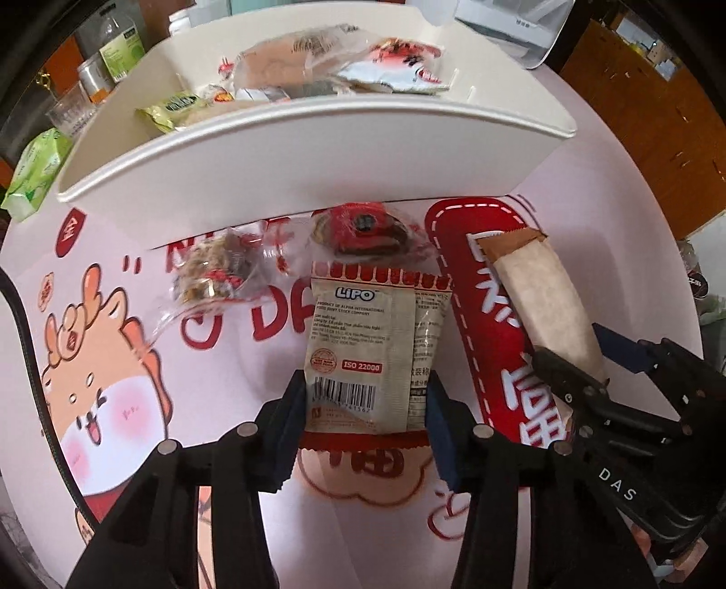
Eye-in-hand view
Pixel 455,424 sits 8 cm from the camera.
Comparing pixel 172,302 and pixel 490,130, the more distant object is pixel 172,302.
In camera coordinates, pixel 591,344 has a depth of 13 cm.
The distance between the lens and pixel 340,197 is 16 cm.
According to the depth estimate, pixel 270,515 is 12 cm from the camera.
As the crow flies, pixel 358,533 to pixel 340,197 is 20 cm.
